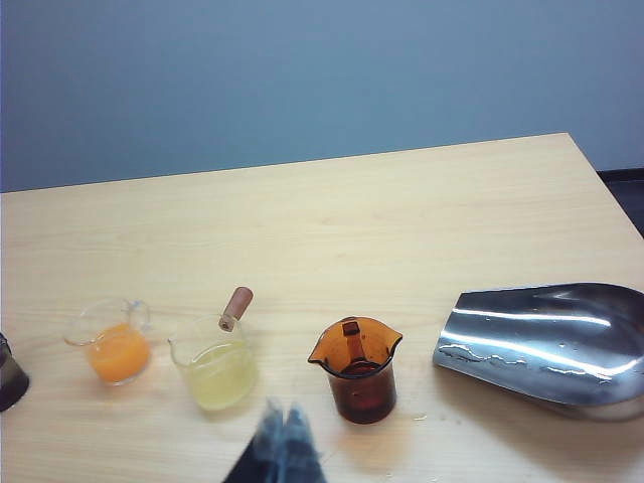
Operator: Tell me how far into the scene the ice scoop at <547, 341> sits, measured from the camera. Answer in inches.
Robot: 14.2 inches
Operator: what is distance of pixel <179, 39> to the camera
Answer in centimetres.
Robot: 158.8 centimetres
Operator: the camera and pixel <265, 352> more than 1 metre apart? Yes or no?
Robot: no
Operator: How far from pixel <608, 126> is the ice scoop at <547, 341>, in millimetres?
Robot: 1736 millimetres
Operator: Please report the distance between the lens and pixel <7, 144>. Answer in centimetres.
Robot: 196.5 centimetres
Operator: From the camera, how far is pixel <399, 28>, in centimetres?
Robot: 154.9 centimetres
